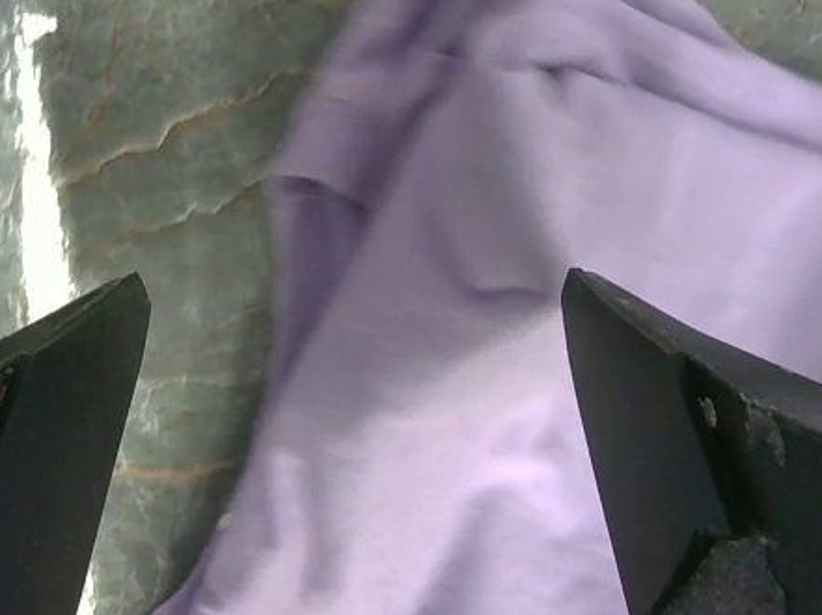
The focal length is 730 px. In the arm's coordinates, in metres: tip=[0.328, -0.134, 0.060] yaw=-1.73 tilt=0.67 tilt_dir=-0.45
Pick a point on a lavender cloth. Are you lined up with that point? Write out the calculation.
Lavender cloth: pixel (526, 110)
Where the gripper would land if lowered vertically: (315, 232)
Error right in the picture ≈ 0.047 m
Error up in the picture ≈ 0.034 m
Picture right, in the arm's axes = (cos(yaw), sin(yaw)) = (cos(-1.73), sin(-1.73)) = (-0.159, -0.987)
Picture up, in the arm's axes = (-sin(yaw), cos(yaw)) = (0.987, -0.159)
Move = error right × picture right + error up × picture up = 0.047 × (-0.159, -0.987) + 0.034 × (0.987, -0.159) = (0.026, -0.052) m
Target = tip + move = (0.328, -0.134) + (0.026, -0.052) = (0.354, -0.186) m
Length of the move = √(0.026² + (-0.052)²) = 0.058 m
Lined up (within 0.02 m)? 0.058 ≥ 0.02, so no
